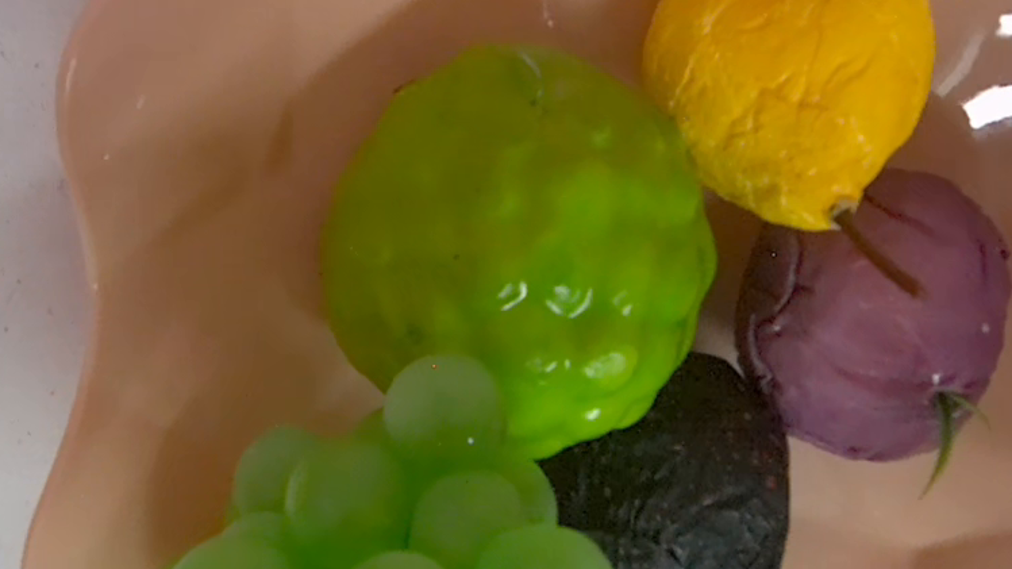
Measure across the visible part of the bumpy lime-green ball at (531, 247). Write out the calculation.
True size ≈ 6.9 cm
Edge pixels: (354, 162), (695, 326)
Size in the image = √((695 − 354)² + (326 − 162)²) = 378 px
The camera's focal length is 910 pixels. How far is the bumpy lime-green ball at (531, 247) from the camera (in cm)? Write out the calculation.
Distance from the camera = focal length × true size / size in the image = 910 × 6.9 / 378 = 16.6 cm
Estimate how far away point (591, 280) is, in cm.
15.3
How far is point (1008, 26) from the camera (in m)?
0.192
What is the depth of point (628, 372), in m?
0.160
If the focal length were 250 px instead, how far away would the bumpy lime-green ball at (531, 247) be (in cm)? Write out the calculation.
Distance from the camera = focal length × true size / size in the image = 250 × 6.9 / 378 = 4.6 cm
